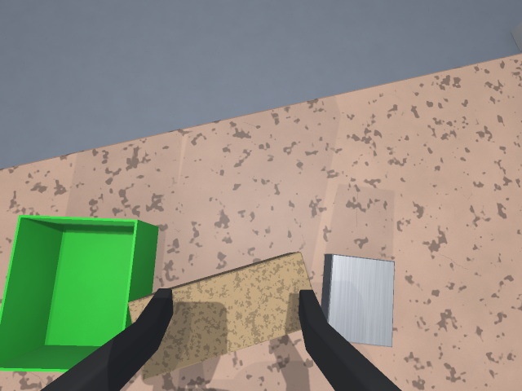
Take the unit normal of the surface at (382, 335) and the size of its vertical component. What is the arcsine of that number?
90°.
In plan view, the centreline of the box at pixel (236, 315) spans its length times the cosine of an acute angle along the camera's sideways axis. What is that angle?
16°.
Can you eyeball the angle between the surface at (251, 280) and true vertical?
90°.
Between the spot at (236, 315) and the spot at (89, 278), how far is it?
133 mm.
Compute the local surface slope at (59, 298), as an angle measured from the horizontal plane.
0°.
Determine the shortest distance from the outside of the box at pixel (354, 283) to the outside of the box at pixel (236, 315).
13 mm.
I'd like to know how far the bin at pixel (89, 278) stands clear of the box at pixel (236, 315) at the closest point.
4 mm.
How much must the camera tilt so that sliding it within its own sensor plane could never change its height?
12°.
